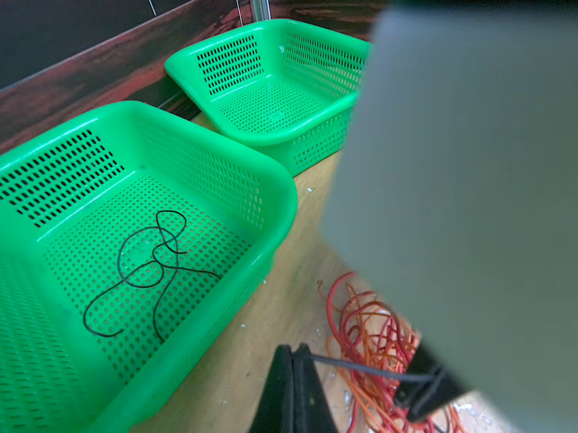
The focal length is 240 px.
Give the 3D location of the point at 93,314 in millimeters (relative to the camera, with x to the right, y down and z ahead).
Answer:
(-211, 99, 263)

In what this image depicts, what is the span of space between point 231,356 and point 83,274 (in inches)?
8.45

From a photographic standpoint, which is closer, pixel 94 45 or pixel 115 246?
pixel 115 246

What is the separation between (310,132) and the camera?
29.4cm

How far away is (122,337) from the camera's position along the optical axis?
0.243 meters

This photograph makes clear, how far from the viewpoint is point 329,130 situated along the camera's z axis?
322 mm

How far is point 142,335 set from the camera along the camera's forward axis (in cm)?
24.2

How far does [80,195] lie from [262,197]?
0.306 metres

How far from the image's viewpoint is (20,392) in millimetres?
173

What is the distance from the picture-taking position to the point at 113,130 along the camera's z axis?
0.369m

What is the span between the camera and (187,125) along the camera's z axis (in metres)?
0.292

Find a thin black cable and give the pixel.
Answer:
(357, 368)

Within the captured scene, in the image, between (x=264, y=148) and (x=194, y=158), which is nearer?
(x=264, y=148)

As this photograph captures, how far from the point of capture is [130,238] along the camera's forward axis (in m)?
0.321

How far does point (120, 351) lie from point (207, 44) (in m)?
0.505

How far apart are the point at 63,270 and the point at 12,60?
245mm

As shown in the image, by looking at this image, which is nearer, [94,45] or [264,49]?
[94,45]

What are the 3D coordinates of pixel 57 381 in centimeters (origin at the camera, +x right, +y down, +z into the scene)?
(-19.0, 12.7, 19.9)
